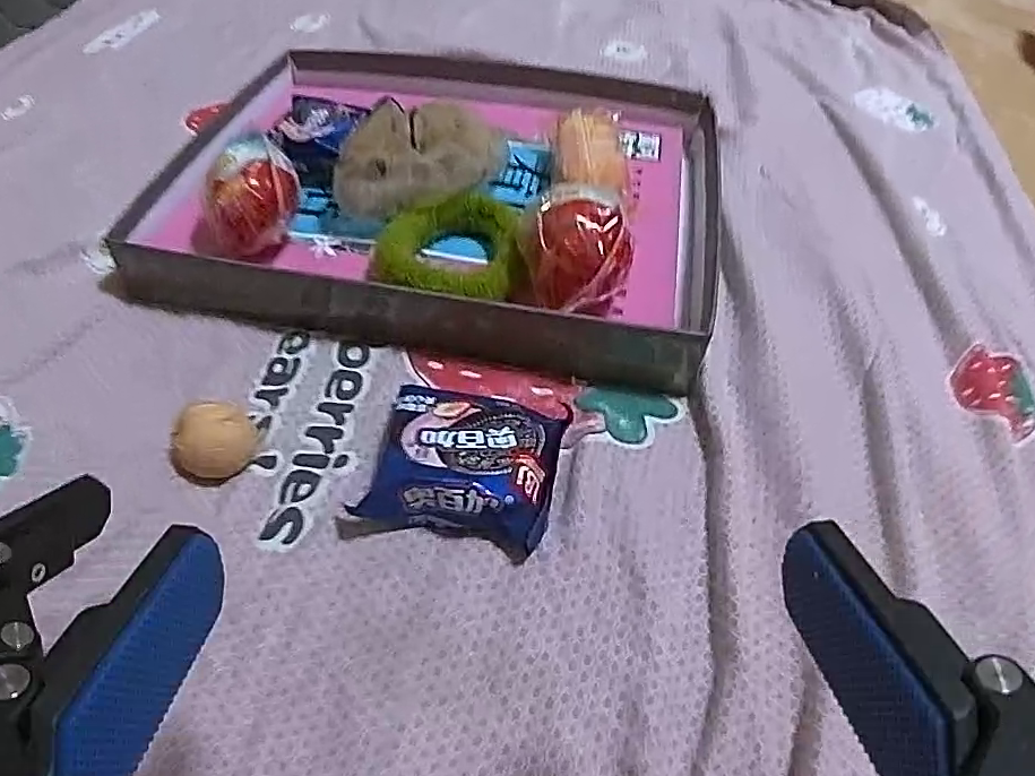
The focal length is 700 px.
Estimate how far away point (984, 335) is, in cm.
30.9
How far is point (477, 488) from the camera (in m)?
0.225
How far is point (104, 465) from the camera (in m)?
0.251
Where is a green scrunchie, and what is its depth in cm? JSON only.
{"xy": [472, 212], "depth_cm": 35.3}
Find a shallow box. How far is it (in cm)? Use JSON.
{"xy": [648, 344], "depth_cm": 28.3}
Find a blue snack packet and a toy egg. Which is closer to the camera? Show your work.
Blue snack packet: at (472, 467), depth: about 23.2 cm
Toy egg: at (252, 187), depth: about 32.1 cm
Depths: 23.2 < 32.1
Closer: blue snack packet
